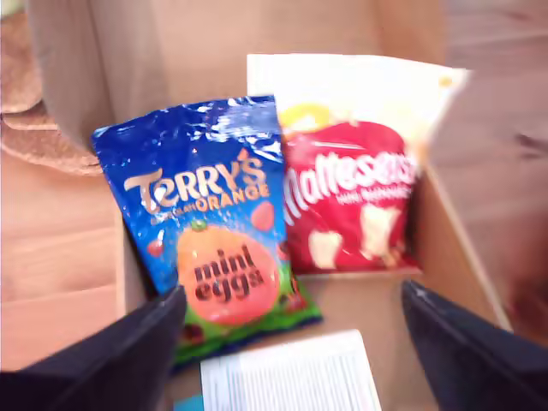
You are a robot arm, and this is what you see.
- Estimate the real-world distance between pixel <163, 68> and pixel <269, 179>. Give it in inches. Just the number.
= 4.2
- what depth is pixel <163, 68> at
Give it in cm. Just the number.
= 25.8
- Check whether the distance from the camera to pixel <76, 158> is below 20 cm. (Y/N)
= N
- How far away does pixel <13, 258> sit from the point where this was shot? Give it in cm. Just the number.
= 29.4
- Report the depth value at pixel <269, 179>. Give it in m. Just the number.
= 0.237
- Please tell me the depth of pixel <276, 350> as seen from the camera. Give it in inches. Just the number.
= 10.1
